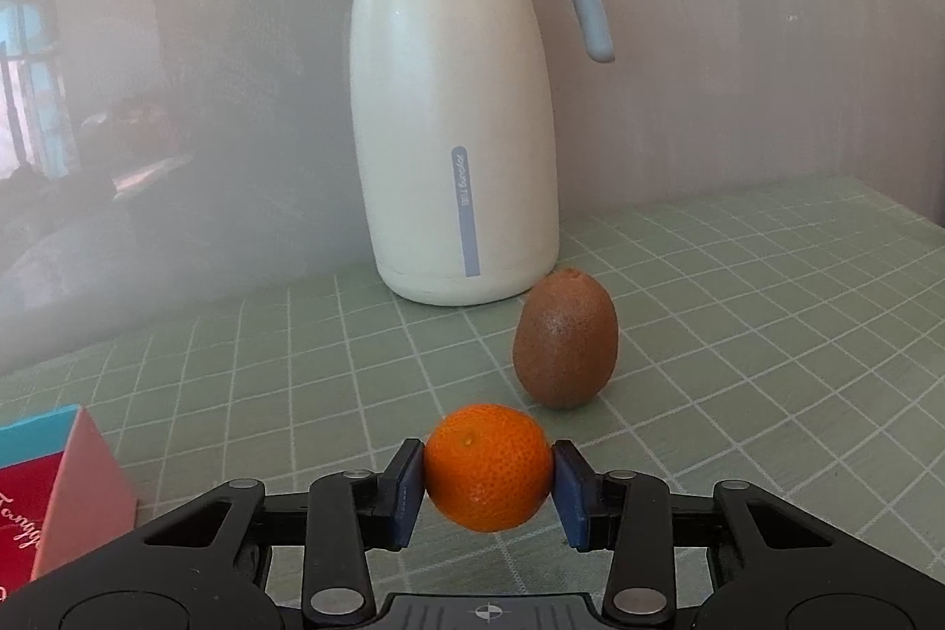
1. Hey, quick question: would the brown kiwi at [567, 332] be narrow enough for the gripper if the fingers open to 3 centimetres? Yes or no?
no
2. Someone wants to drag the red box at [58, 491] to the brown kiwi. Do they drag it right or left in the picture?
right
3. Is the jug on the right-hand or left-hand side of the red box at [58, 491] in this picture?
right
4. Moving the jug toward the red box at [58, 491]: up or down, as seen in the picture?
down
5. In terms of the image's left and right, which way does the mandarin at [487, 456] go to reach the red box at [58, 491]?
left
